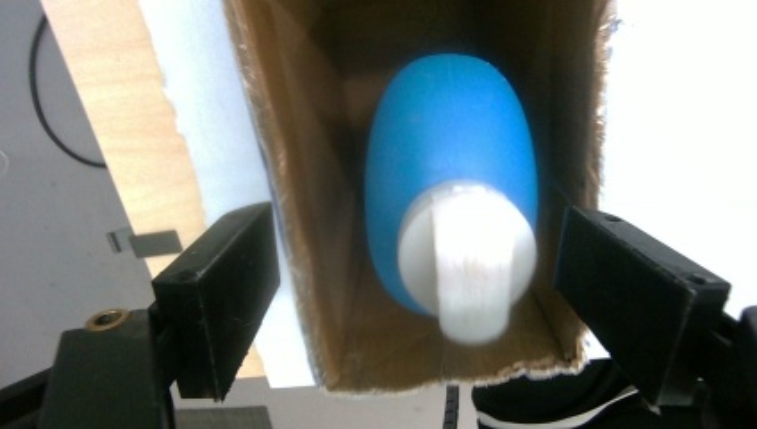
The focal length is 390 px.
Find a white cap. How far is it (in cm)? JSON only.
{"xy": [466, 252], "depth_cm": 8.3}
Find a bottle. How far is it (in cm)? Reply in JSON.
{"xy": [450, 168], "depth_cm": 9.8}
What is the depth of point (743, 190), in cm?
27.2
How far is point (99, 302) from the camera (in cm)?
115.8
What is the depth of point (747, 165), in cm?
26.6
